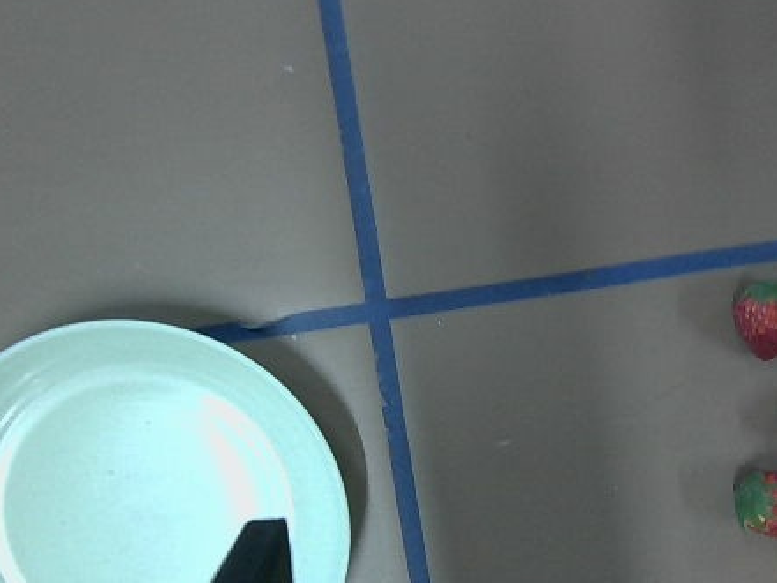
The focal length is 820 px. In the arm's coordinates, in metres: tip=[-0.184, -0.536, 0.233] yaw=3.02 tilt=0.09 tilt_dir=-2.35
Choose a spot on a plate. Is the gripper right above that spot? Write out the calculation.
Plate: at (94, 471)
Going straight down, the gripper lands at: (487, 359)
Gap right in the image ≈ -0.179 m
Gap up in the image ≈ -0.047 m
Image right, in the arm's axes = (cos(yaw), sin(yaw)) = (cos(3.02), sin(3.02)) = (-0.993, 0.121)
Image up, in the arm's axes = (-sin(yaw), cos(yaw)) = (-0.121, -0.993)
Move = gap right * image right + gap up * image up = -0.179 * (-0.993, 0.121) + (-0.047) * (-0.121, -0.993) = (0.183, 0.025) m
Target = tip + move = (-0.184, -0.536) + (0.183, 0.025) = (-0.001, -0.511) m
Distance to move = sqrt(0.183^2 + 0.025^2) = 0.185 m
Lined up (within 0.02 m)? 0.185 >= 0.02, so no
